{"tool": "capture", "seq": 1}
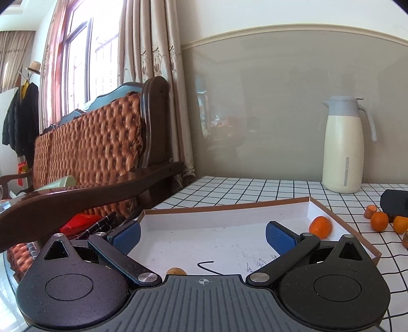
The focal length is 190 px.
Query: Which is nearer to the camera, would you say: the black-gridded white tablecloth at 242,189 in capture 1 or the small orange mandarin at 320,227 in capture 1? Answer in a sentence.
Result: Between the black-gridded white tablecloth at 242,189 in capture 1 and the small orange mandarin at 320,227 in capture 1, the one more in the foreground is the small orange mandarin.
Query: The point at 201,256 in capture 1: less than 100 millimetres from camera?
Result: No.
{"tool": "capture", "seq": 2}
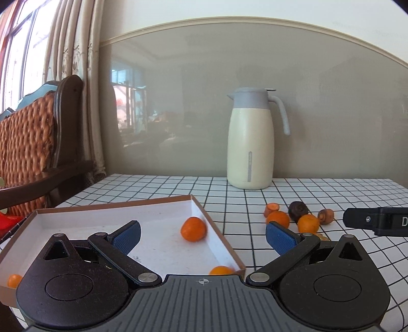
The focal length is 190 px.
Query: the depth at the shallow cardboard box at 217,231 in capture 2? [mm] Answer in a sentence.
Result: Seen from the camera, the shallow cardboard box at 217,231 in capture 2 lies at a depth of 246 millimetres.
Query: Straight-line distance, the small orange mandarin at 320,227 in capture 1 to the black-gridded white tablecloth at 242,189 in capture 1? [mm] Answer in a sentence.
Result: In the real scene, the small orange mandarin at 320,227 in capture 1 and the black-gridded white tablecloth at 242,189 in capture 1 are separated by 311 millimetres, point to point.
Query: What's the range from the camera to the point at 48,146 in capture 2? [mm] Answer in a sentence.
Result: The distance from the camera to the point at 48,146 in capture 2 is 486 millimetres.
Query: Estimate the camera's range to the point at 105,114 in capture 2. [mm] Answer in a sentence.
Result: The picture puts the point at 105,114 in capture 2 at a depth of 642 millimetres.
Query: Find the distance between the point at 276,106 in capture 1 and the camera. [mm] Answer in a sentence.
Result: Looking through the camera, the point at 276,106 in capture 1 is about 582 millimetres away.
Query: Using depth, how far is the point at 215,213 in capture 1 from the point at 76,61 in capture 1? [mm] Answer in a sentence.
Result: The segment joining the point at 215,213 in capture 1 and the point at 76,61 in capture 1 has a length of 2003 millimetres.
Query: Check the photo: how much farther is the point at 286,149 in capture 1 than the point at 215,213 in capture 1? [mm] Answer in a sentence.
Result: The camera's distance to the point at 286,149 in capture 1 is greater than its distance to the point at 215,213 in capture 1 by 262 millimetres.
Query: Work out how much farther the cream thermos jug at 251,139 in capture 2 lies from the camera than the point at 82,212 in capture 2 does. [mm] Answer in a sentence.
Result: Subtracting the depth of the point at 82,212 in capture 2 from that of the cream thermos jug at 251,139 in capture 2 gives 162 millimetres.
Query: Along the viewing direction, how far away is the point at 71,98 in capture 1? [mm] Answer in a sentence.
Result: The camera's distance to the point at 71,98 in capture 1 comes out to 1442 millimetres.
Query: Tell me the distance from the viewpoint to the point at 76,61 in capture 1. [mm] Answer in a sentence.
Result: The z-distance from the camera to the point at 76,61 in capture 1 is 1299 millimetres.
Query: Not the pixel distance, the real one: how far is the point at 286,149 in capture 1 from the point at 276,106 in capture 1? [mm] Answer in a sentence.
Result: The 3D distance between the point at 286,149 in capture 1 and the point at 276,106 in capture 1 comes to 151 millimetres.
